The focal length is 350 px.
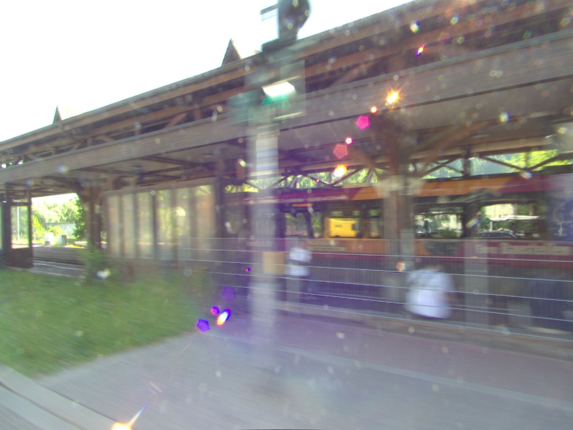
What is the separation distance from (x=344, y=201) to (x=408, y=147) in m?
8.83

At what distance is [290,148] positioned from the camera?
7.34 meters

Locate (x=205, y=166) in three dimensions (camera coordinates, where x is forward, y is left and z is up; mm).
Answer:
(9000, 2073, 1190)

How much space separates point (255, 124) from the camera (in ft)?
9.93

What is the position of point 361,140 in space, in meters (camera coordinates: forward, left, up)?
(7.05, -1.49, 1.42)

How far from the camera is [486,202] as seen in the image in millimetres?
12342

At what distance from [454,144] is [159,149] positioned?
541cm

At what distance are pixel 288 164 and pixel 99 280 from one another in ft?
16.8

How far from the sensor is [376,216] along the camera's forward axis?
1462cm

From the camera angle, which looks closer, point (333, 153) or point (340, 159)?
point (333, 153)

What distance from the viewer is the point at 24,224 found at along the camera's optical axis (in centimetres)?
1258

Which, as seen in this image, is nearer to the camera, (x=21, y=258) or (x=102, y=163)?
(x=102, y=163)

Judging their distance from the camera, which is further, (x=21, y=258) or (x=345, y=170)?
(x=345, y=170)

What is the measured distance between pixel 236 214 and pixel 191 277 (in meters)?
1.59

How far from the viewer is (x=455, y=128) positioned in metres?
5.20

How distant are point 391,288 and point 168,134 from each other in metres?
8.18

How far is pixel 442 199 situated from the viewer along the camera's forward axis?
13074 millimetres

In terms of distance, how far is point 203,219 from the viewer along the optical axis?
7053 millimetres

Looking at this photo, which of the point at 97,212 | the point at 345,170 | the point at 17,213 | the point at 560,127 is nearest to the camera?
the point at 560,127

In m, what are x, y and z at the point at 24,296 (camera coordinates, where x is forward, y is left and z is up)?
(6.43, 4.86, -1.46)

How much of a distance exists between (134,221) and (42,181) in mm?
5468

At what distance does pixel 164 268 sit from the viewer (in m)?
7.64

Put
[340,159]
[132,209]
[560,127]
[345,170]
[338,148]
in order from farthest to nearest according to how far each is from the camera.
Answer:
[345,170], [132,209], [340,159], [338,148], [560,127]
